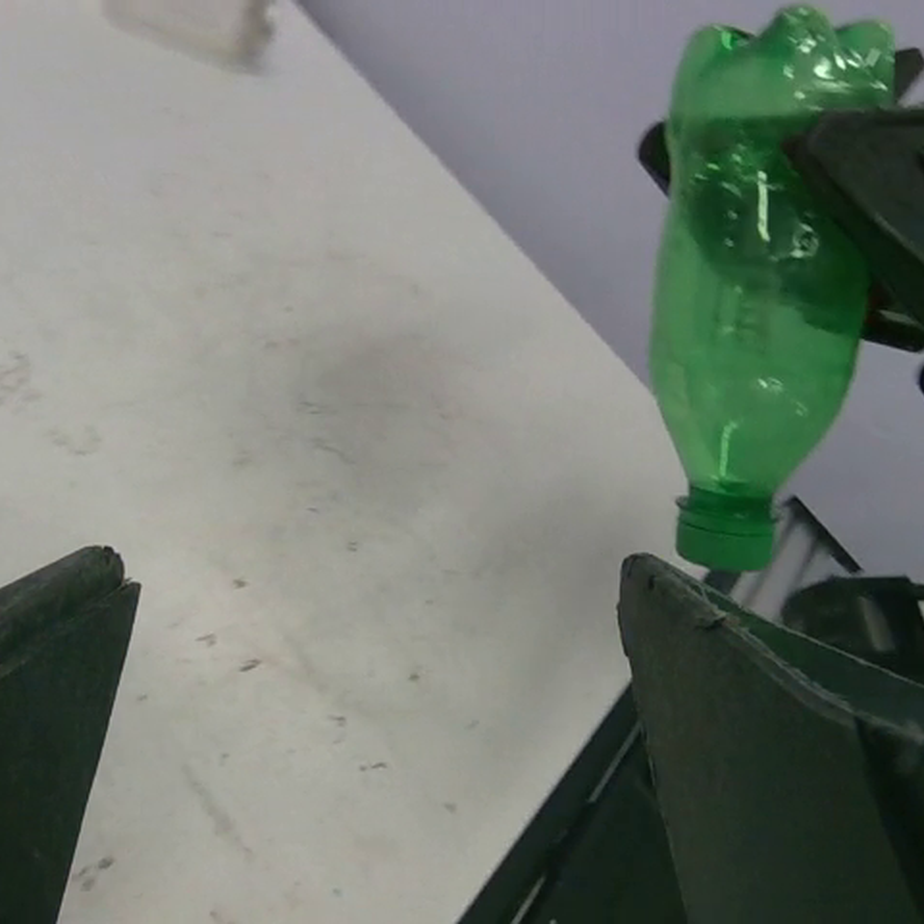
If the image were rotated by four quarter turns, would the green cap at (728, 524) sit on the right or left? right
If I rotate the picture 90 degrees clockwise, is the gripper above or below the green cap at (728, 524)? above
